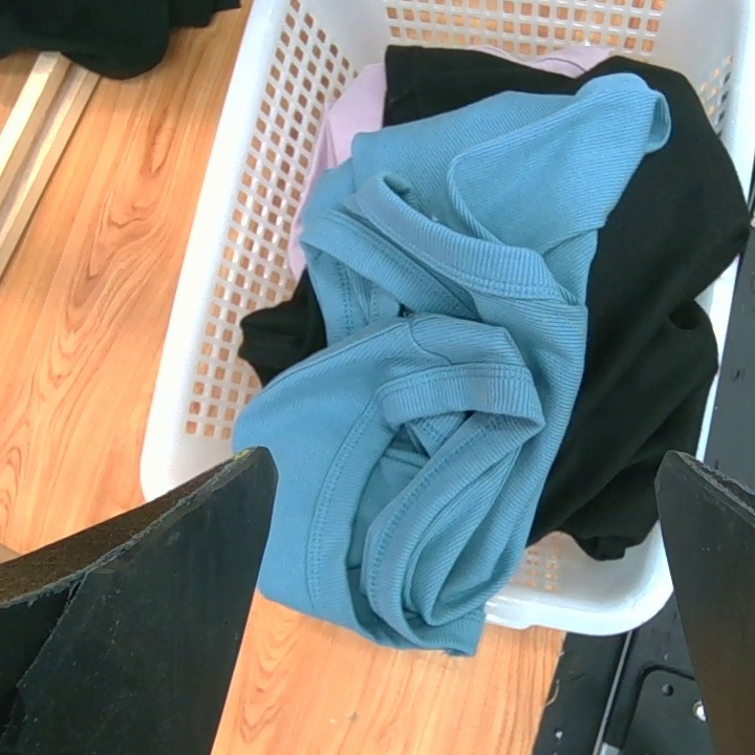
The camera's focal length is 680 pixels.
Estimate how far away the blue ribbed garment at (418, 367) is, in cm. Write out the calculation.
True size ≈ 25.3 cm
Edge pixels: (331, 621), (513, 93)
Size in the image = √((513 − 331)² + (621 − 93)²) = 558 px
Depth = focal length × true size ÷ size in the image = 680 × 25.3 ÷ 558 = 30.8 cm
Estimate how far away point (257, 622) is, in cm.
42.7
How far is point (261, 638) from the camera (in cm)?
42.6
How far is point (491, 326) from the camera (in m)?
0.271
